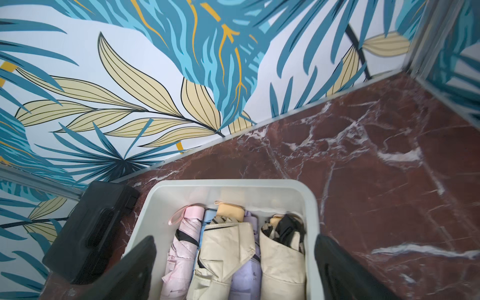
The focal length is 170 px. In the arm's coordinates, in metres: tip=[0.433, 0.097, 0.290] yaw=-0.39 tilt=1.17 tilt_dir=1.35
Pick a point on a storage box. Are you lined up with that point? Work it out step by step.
Storage box: pixel (267, 197)
Going straight down, the gripper lands at: (289, 273)
Gap right in the image ≈ -0.011 m
Gap up in the image ≈ 0.092 m
Image right, in the arm's axes = (cos(yaw), sin(yaw)) = (cos(-0.39), sin(-0.39)) = (0.925, -0.380)
Image up, in the arm's axes = (-sin(yaw), cos(yaw)) = (0.380, 0.925)
Move = gap right × image right + gap up × image up = -0.011 × (0.925, -0.380) + 0.092 × (0.380, 0.925) = (0.025, 0.089) m
New position = tip + move = (0.433, 0.097) + (0.025, 0.089) = (0.458, 0.186) m
Length of the move = √(0.025² + 0.089²) = 0.092 m
Lined up (within 0.02 m)? 0.092 ≥ 0.02, so no
